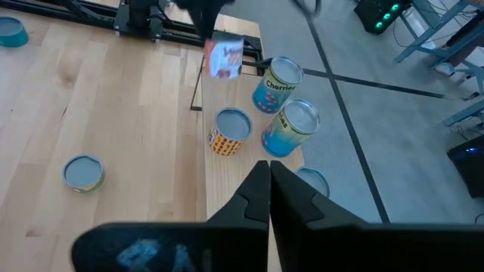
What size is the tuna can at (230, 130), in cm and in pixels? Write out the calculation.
Physical size: about 8.3 cm
Endpoints: (222, 154), (239, 108)
Size in the image = sqrt((239 - 222)^2 + (154 - 108)^2) = 49 px
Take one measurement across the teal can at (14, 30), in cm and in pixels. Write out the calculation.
Physical size: about 6.8 cm
Endpoints: (14, 18), (14, 47)
Size in the image = 47 - 18 = 29 px
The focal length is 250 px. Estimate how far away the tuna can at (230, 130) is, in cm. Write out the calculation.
Depth = focal length * physical size / size in the image = 250 * 8.3 / 49 = 42.3 cm
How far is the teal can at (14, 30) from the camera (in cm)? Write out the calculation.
Depth = focal length * physical size / size in the image = 250 * 6.8 / 29 = 58.6 cm
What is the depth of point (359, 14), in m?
3.344
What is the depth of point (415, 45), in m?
2.983
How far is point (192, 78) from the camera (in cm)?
69.4
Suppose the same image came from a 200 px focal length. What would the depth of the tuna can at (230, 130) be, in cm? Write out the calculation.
Depth = focal length * physical size / size in the image = 200 * 8.3 / 49 = 33.9 cm
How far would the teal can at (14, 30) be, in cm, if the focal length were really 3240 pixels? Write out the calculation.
Depth = focal length * physical size / size in the image = 3240 * 6.8 / 29 = 759.7 cm
